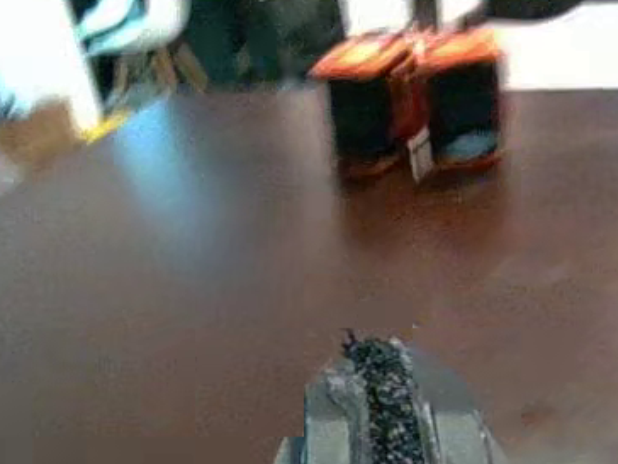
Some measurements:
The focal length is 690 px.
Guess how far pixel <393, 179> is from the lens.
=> The depth is 48.7 centimeters.
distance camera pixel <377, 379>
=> Approximately 8.6 centimeters.
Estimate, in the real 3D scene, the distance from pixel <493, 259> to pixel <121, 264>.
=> About 23.7 centimeters.
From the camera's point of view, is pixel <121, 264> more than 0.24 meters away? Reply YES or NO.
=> YES.
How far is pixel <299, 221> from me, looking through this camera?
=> It's about 45.6 centimeters away.
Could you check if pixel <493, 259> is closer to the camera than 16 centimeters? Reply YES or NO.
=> NO.
